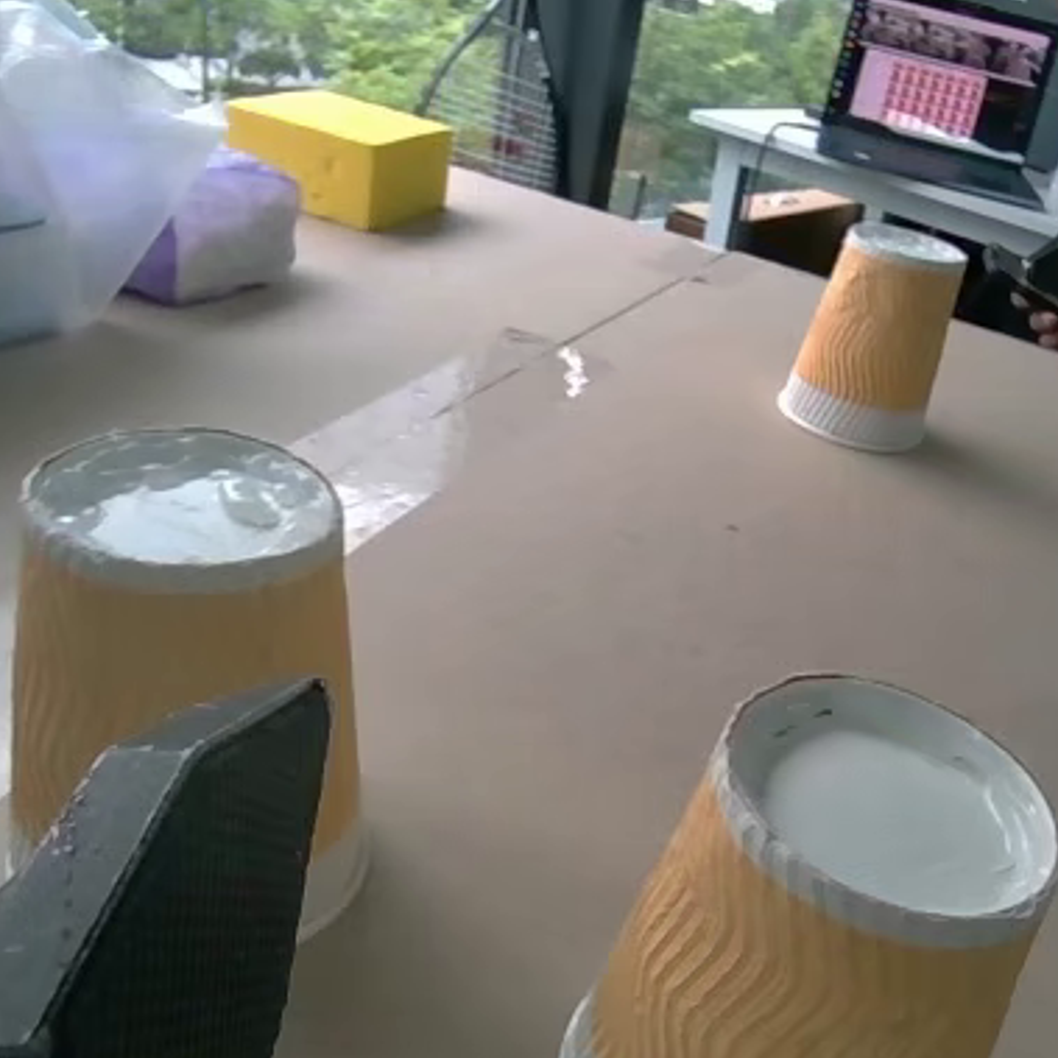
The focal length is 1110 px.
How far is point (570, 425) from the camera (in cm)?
46.0
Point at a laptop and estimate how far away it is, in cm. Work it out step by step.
Location: (939, 82)
Opposite edges: (838, 66), (1039, 114)
Span in the image = √((1039 − 838)² + (114 − 66)²) = 207 px
Physical span ≈ 25.2 cm
Depth = focal length × physical span / span in the image = 1110 × 25.2 / 207 = 135.1 cm
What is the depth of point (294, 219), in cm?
53.2
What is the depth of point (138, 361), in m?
0.438
